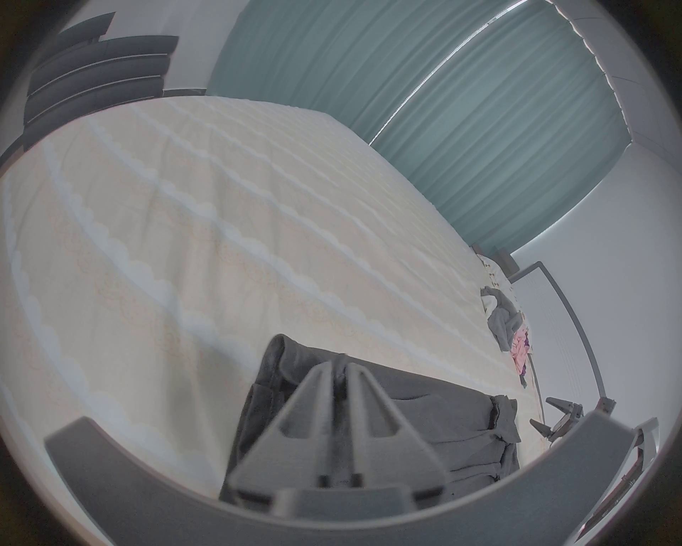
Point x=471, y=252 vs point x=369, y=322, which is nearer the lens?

point x=369, y=322

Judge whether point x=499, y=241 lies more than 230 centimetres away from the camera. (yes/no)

no

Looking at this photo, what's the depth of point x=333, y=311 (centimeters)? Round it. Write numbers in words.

seventeen centimetres

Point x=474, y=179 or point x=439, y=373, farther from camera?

point x=474, y=179

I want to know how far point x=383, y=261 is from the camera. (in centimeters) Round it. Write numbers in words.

twenty-seven centimetres

